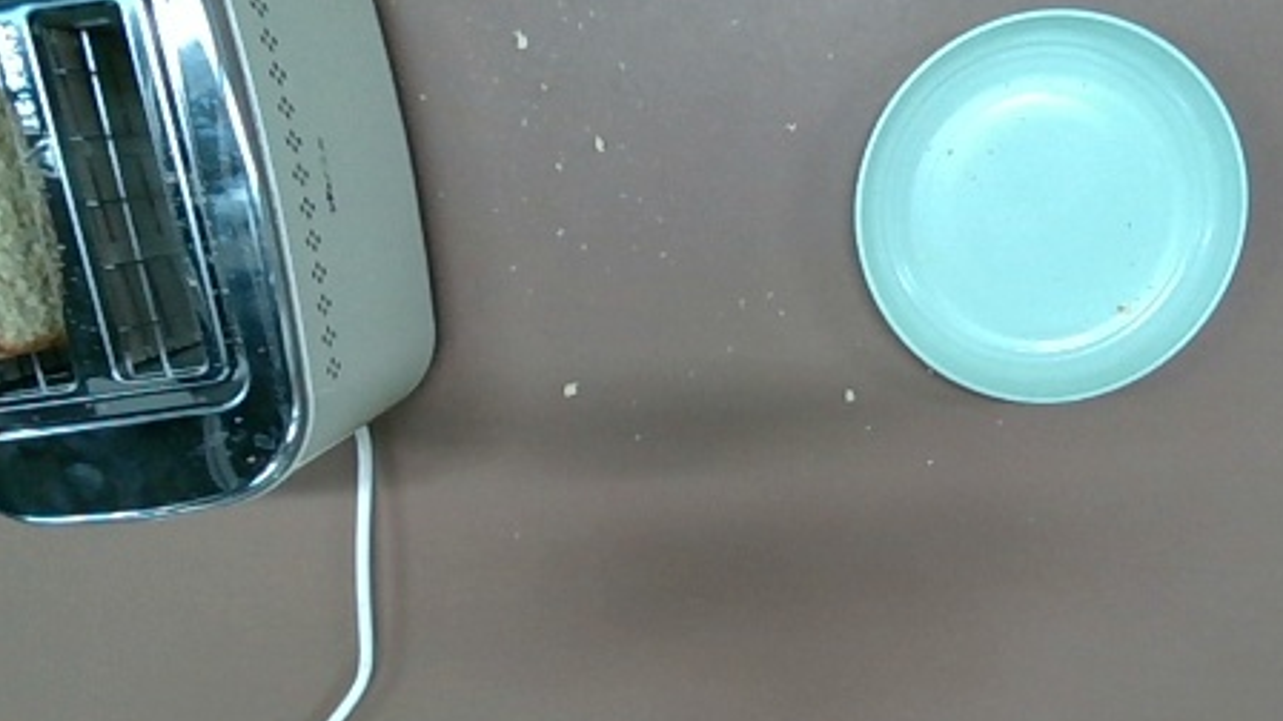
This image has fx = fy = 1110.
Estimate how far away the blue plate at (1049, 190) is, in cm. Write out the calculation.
Physical size ≈ 19.9 cm
Opposite edges: (1052, 10), (1052, 401)
Size in pixels = 401 − 10 = 391 px
Depth = focal length × physical size / size in pixels = 1110 × 19.9 / 391 = 56.5 cm
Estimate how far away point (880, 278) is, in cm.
57.1
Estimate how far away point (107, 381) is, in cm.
41.8
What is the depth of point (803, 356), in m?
0.596
